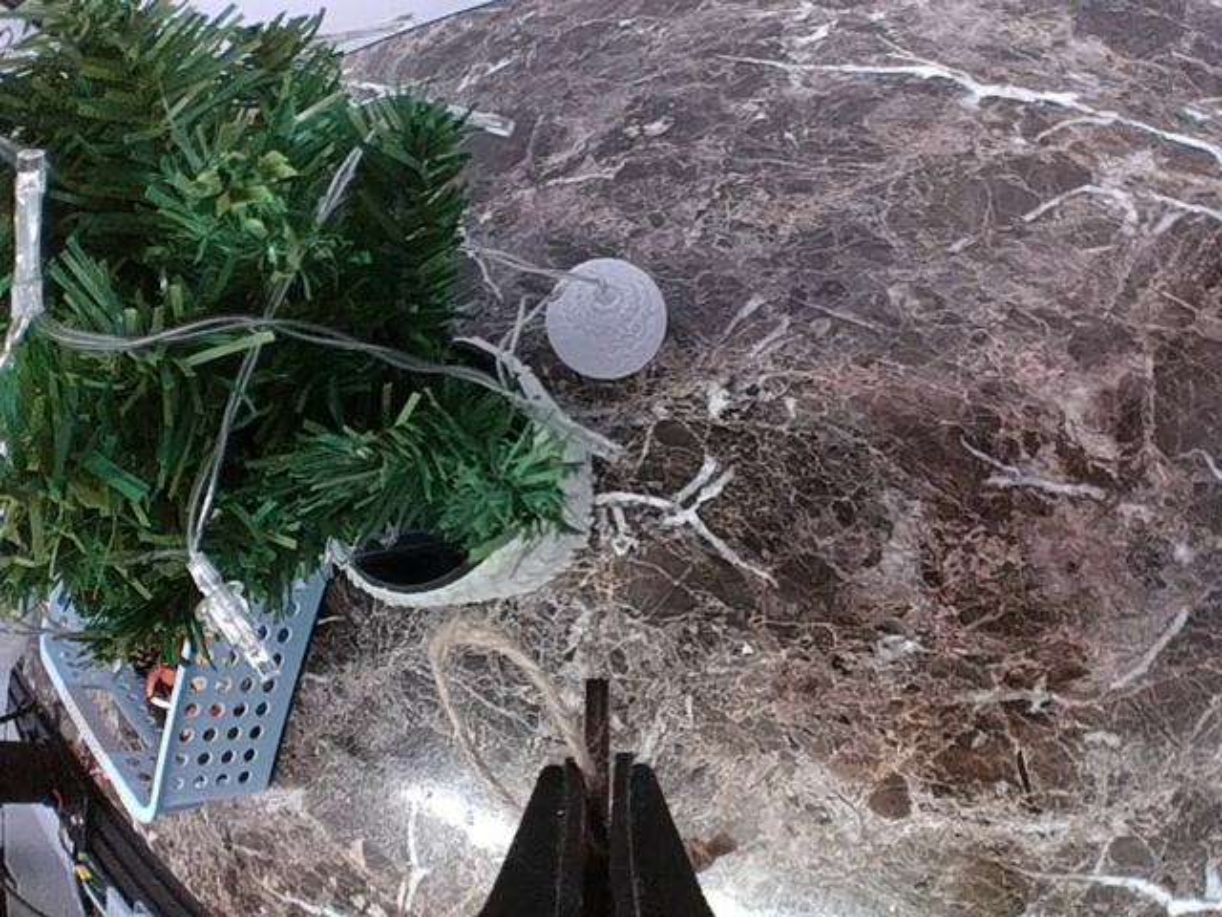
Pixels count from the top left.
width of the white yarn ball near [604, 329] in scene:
49 mm
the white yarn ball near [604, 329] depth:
262 mm
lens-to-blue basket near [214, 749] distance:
272 mm
